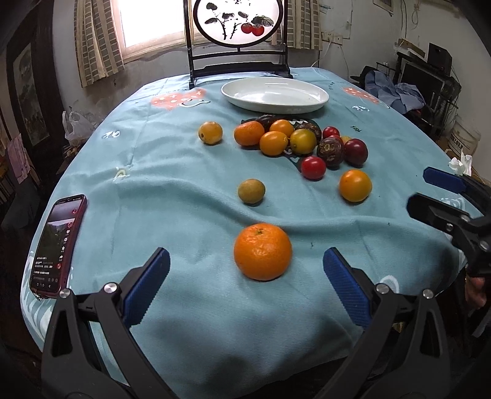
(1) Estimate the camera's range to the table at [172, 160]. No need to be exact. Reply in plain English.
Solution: It's about 0.26 m away.
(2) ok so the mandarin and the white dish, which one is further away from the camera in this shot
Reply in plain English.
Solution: I think the white dish.
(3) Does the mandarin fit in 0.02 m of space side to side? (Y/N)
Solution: N
